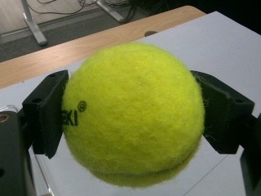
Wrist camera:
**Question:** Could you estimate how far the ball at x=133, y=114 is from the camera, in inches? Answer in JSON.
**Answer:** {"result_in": 2.7}

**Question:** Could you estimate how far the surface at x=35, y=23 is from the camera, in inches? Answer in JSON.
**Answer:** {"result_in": 60.2}

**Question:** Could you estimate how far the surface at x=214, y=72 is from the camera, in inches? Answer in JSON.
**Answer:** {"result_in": 15.6}

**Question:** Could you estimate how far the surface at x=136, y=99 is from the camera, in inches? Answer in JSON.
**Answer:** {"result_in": 2.7}

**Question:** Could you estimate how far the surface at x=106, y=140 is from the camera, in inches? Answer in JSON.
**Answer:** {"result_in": 2.8}

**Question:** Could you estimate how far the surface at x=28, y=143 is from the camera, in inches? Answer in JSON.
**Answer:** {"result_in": 2.9}

